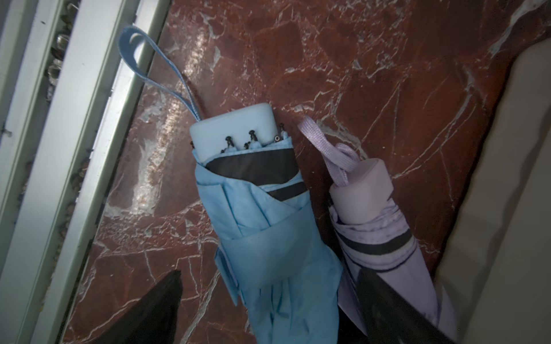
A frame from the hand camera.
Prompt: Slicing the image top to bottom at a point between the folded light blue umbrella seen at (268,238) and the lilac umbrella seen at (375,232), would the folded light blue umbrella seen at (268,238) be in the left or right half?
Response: left

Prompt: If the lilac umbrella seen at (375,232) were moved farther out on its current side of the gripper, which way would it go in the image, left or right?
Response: right

